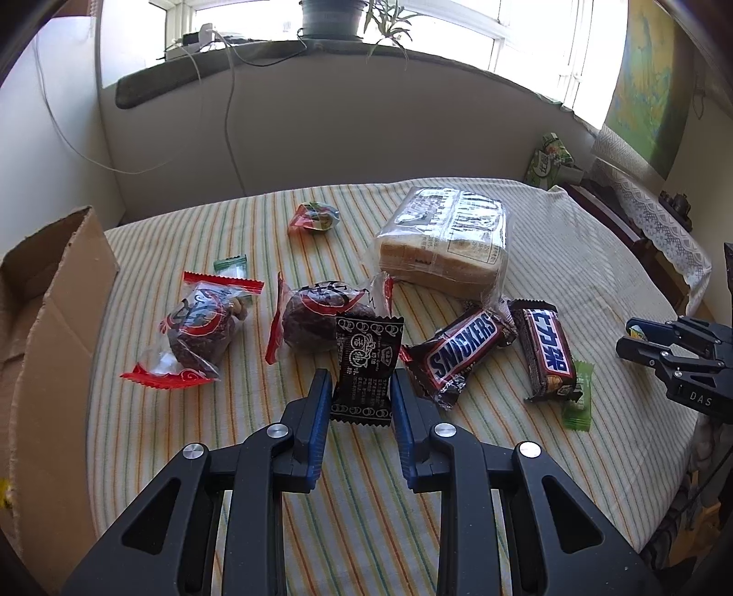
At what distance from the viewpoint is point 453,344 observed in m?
0.139

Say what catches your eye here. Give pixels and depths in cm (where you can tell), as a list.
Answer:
- black sachet (365,367): 10.9 cm
- box (51,294)
- red-wrapped cake (321,317): 13.0 cm

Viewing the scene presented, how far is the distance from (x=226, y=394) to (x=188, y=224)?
0.173m

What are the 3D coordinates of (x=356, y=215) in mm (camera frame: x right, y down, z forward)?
(-4, -80, 244)

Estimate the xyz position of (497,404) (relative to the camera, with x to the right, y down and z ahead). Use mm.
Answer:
(76, 55, 136)

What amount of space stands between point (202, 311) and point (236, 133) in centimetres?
51.5

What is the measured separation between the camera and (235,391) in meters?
0.130

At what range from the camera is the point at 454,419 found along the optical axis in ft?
0.427

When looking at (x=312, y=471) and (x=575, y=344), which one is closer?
(x=312, y=471)

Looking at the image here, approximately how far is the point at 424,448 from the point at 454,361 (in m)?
0.073

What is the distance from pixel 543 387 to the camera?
12.8cm

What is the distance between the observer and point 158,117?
359 mm

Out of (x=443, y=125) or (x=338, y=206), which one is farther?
(x=443, y=125)

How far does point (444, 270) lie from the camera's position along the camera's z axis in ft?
0.553

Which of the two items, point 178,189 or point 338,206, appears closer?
point 338,206

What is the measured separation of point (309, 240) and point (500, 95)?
740 millimetres

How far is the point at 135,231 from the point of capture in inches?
8.22

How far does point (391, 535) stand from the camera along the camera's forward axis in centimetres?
8.9
